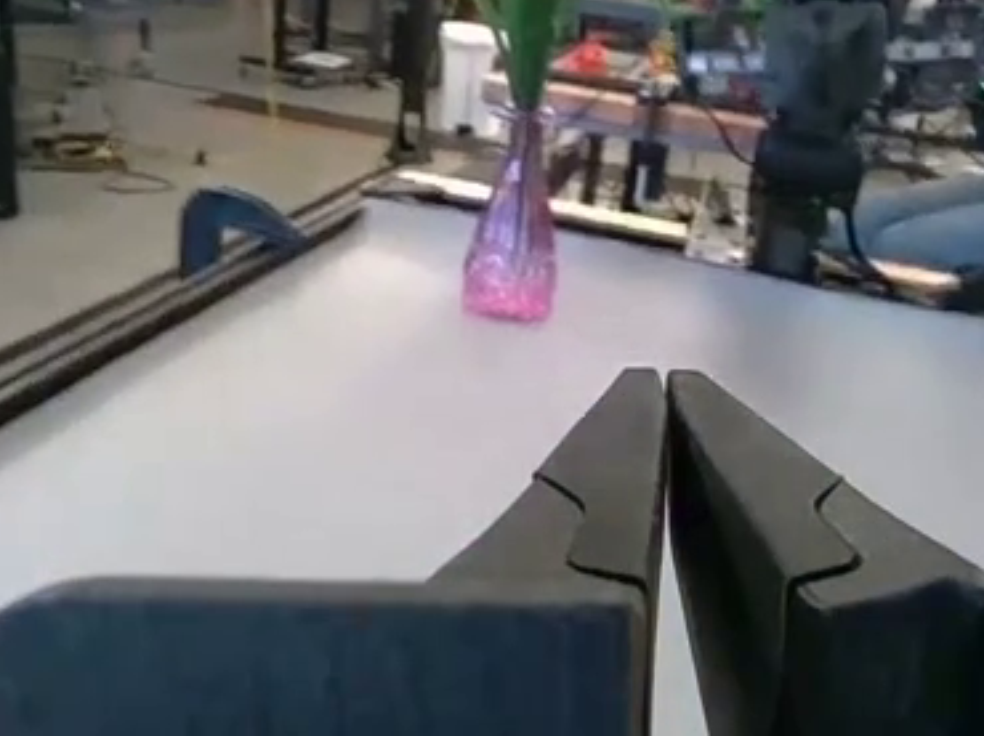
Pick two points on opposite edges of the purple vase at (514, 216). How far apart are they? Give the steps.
True span ≈ 4.9 cm
Opposite edges: (480, 216), (551, 216)
Apparent span = 551 − 480 = 71 px
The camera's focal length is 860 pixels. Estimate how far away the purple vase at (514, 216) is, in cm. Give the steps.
Distance = focal length × true span ÷ apparent span = 860 × 4.9 ÷ 71 = 59.4 cm
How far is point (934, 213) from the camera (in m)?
2.09
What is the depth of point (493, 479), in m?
0.40
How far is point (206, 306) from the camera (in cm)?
53.8
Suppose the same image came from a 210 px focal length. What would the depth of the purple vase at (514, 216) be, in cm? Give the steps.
Distance = focal length × true span ÷ apparent span = 210 × 4.9 ÷ 71 = 14.5 cm
